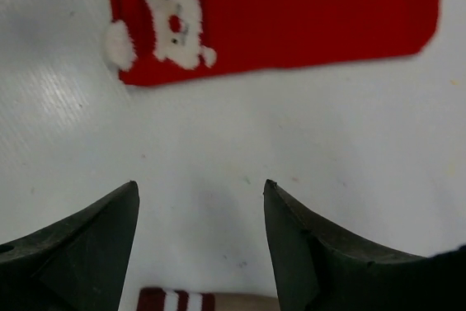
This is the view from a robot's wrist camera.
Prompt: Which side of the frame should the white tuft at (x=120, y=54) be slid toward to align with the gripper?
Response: right

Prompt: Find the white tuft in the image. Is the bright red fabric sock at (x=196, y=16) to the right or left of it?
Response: right

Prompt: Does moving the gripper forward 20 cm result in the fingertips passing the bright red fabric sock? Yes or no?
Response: yes

